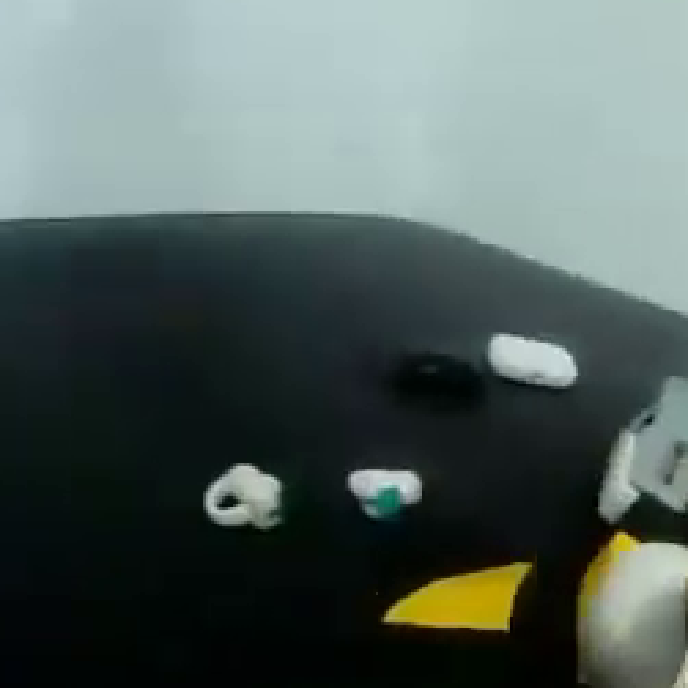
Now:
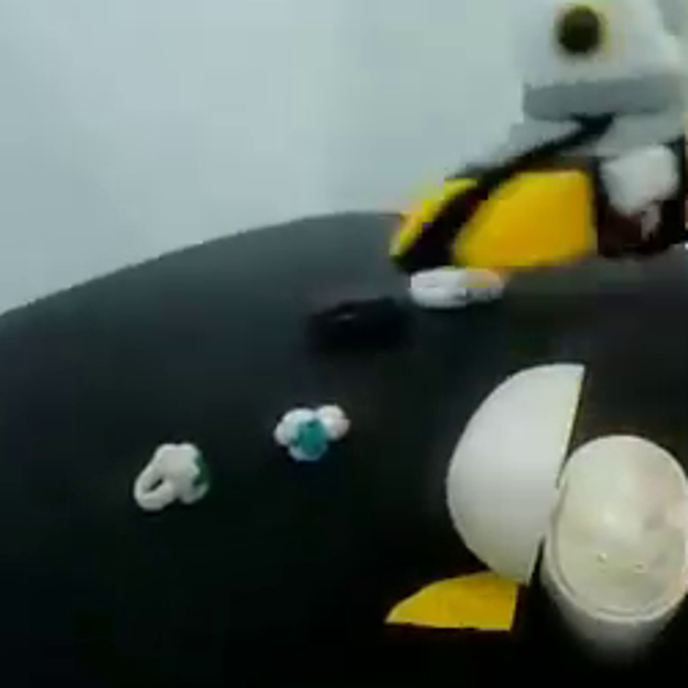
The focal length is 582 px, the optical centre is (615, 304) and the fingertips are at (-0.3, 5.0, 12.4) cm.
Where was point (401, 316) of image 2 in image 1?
[475, 379]
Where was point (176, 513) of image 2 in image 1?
[244, 534]
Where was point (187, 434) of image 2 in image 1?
[268, 460]
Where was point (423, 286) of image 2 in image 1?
[501, 352]
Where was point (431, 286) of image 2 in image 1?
[509, 354]
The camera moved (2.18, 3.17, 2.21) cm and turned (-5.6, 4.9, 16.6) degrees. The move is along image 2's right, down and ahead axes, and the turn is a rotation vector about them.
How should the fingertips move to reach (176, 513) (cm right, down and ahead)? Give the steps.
Match in image 1: (244, 534)
Lens distortion: too large to triangulate
Estimated depth ~ 13.4 cm
Right of the camera ~ -13.7 cm
Down from the camera ~ 6.5 cm
From the fingertips = (right, down, depth) - fingertips = (-13.7, 6.5, 13.4) - (-0.3, 5.0, 12.4) = (-13.4, 1.5, 1.0) cm
Between the fingers? no
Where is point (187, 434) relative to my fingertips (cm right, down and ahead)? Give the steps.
Match in image 1: (268, 460)
Lens distortion: too large to triangulate
Estimated depth ~ 17.8 cm
Right of the camera ~ -16.8 cm
Down from the camera ~ 5.1 cm
From the fingertips = (right, down, depth) - fingertips = (-16.8, 5.1, 17.8) - (-0.3, 5.0, 12.4) = (-16.5, 0.1, 5.4) cm
Between the fingers? no
